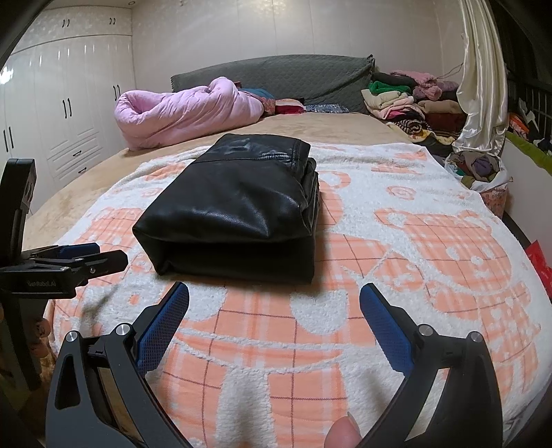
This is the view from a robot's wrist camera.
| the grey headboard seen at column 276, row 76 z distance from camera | 167.9 cm |
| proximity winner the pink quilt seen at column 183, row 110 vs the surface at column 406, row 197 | The surface at column 406, row 197 |
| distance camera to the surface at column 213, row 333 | 17.6 cm |
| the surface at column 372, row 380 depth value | 12.6 cm |
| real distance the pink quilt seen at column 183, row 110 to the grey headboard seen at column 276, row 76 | 124.6 cm |
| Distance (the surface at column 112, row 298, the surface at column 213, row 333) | 15.5 cm |
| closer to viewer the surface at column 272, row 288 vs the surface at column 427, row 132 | The surface at column 272, row 288 |
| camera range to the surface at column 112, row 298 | 20.3 cm |
